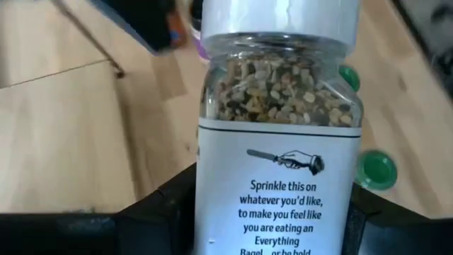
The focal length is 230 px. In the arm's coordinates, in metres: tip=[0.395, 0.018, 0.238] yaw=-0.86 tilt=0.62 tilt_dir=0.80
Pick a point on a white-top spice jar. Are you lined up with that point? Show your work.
White-top spice jar: at (279, 128)
Going straight down, the gripper lands at: (249, 169)
Error right in the image ≈ 0.006 m
Error up in the image ≈ 0.004 m
Image right, in the arm's axes = (cos(yaw), sin(yaw)) = (cos(-0.86), sin(-0.86)) = (0.652, -0.758)
Image up, in the arm's axes = (-sin(yaw), cos(yaw)) = (0.758, 0.652)
Move = error right × image right + error up × image up = 0.006 × (0.652, -0.758) + 0.004 × (0.758, 0.652) = (0.007, -0.002) m
New position = tip + move = (0.395, 0.018) + (0.007, -0.002) = (0.402, 0.016) m
Length of the move = √(0.007² + (-0.002)²) = 0.007 m
Lined up (within 0.02 m)? 0.007 < 0.02, so yes
